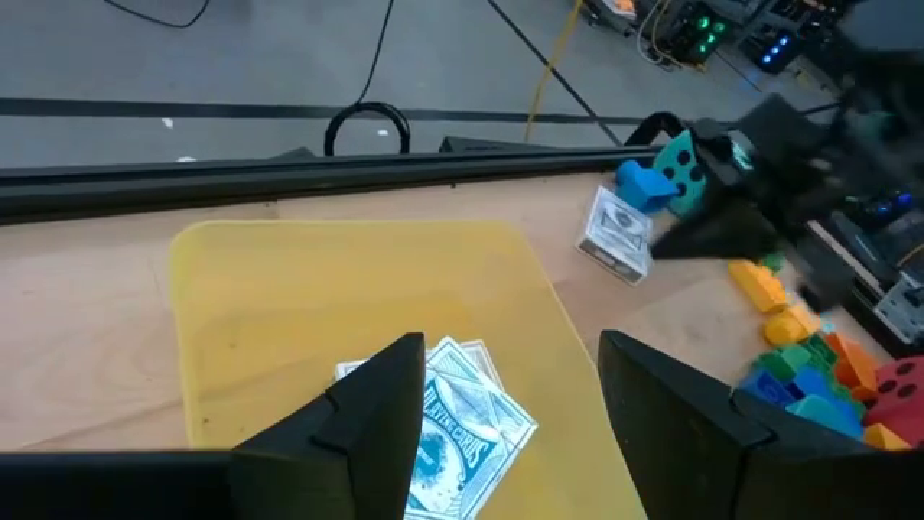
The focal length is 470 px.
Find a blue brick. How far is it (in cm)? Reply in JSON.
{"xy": [640, 182], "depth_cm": 48.9}
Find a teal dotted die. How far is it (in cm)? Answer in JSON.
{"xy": [676, 159], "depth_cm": 52.9}
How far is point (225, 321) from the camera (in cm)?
24.6
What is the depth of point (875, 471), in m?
0.04
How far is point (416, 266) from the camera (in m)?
0.28
